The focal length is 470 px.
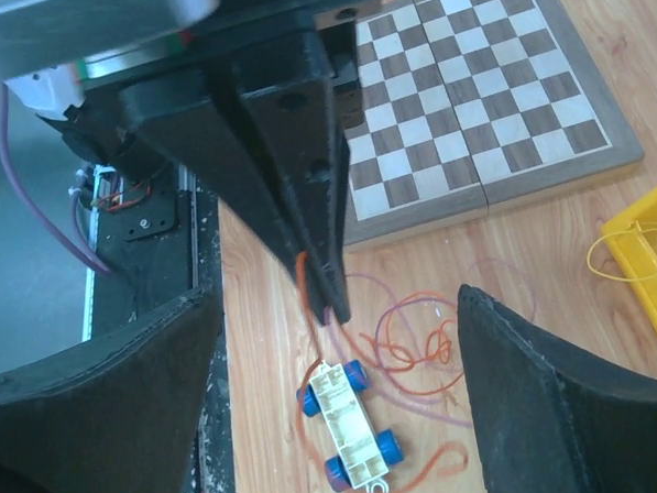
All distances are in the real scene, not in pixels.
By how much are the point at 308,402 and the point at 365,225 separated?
17.0 cm

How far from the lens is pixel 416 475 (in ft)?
1.27

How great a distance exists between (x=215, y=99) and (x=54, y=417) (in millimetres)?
86

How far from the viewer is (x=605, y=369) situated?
7.9cm

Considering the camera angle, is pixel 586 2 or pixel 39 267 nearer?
pixel 586 2

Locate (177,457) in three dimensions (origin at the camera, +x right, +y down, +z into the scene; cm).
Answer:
(-3.6, 5.1, 11.7)

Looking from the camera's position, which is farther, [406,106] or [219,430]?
[406,106]

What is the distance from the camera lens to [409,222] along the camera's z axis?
0.44 metres

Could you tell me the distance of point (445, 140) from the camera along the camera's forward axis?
18.26 inches

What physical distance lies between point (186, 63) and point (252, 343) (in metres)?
0.39

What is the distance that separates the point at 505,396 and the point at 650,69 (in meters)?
0.51

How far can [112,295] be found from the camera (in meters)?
0.54

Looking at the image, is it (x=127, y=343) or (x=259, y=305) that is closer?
(x=127, y=343)

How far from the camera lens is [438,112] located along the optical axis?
0.48 m

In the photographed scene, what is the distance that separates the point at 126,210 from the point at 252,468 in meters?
0.33

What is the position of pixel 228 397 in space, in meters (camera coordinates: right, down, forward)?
(-0.097, 0.148, 0.468)

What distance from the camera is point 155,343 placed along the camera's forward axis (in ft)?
0.34

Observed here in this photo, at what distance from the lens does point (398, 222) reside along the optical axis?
44.7 cm

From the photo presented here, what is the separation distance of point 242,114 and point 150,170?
1.550ft

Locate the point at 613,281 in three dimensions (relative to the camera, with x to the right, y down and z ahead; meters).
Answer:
(0.247, 0.030, 0.396)

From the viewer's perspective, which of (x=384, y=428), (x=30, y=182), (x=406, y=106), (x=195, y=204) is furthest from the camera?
(x=30, y=182)

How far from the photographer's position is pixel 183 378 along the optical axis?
0.12 meters

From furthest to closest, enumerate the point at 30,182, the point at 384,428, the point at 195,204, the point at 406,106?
the point at 30,182 > the point at 195,204 > the point at 406,106 > the point at 384,428
